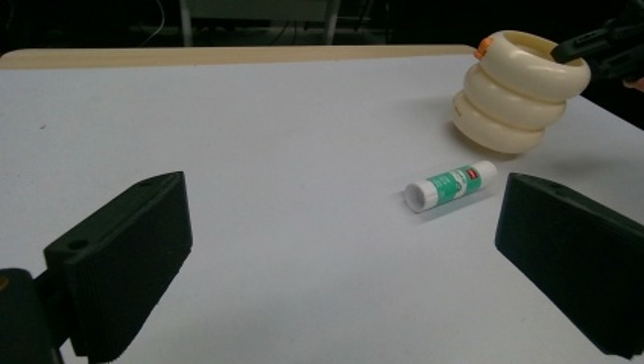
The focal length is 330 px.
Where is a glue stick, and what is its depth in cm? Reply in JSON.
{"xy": [450, 185], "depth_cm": 28.4}
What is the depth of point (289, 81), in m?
0.412
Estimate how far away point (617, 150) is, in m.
0.440
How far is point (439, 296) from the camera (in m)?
0.229
